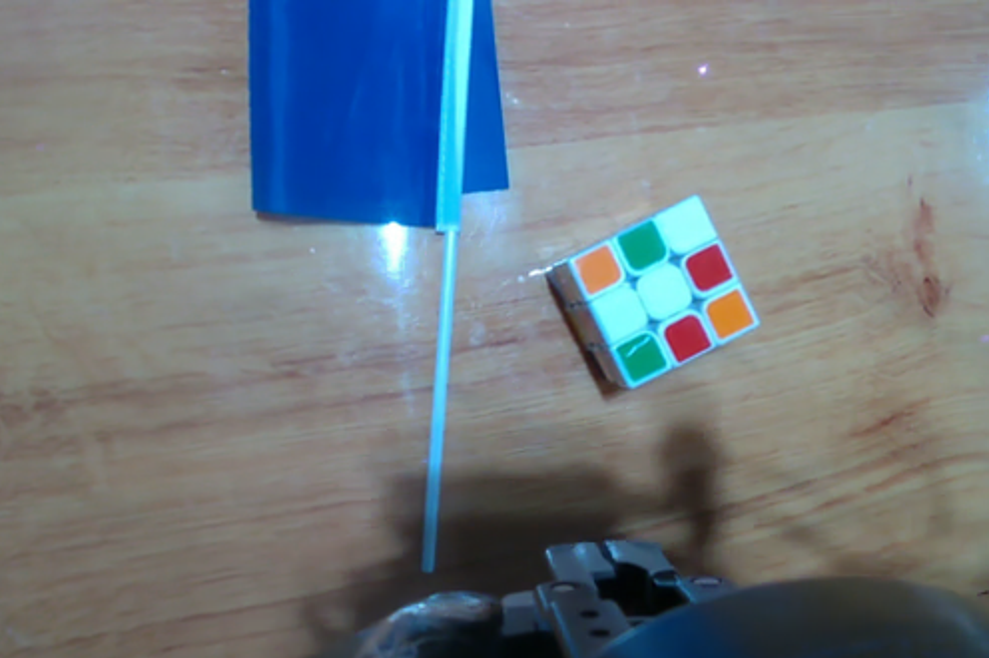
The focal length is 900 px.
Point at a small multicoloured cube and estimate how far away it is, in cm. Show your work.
Location: (649, 288)
Endpoints: (622, 233), (686, 362)
Apparent size = √((686 - 622)² + (362 - 233)²) = 144 px
True size ≈ 5.4 cm
Distance = focal length × true size / apparent size = 900 × 5.4 / 144 = 33.8 cm
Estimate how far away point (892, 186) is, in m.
0.397
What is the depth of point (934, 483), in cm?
40.4
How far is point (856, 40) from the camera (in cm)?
39.3
